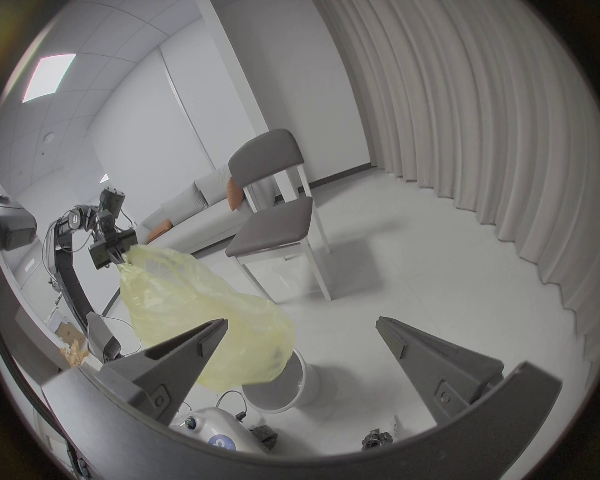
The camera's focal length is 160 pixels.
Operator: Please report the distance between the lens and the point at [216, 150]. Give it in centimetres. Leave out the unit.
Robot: 186
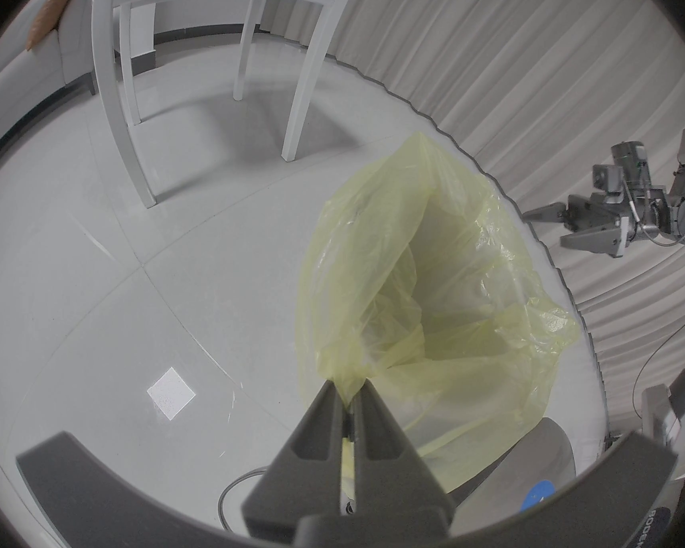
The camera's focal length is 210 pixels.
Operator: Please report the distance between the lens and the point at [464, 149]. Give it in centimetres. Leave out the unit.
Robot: 101
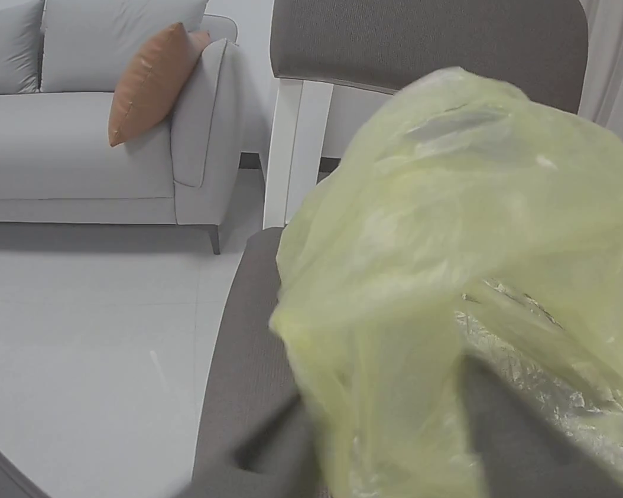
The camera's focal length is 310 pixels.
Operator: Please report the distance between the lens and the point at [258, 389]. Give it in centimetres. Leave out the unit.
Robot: 19
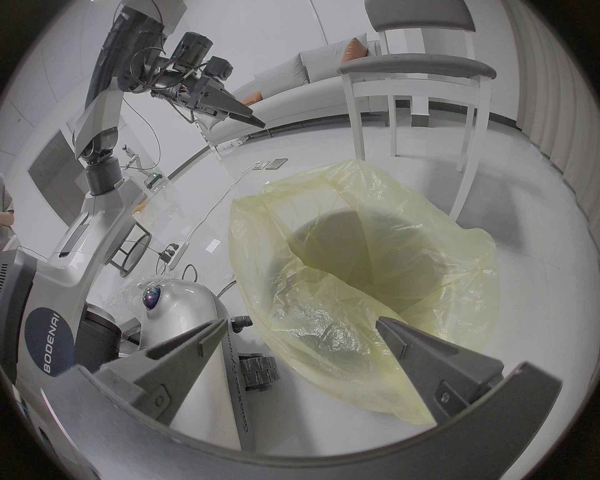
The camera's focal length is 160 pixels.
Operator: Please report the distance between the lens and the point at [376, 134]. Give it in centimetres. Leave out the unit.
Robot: 95
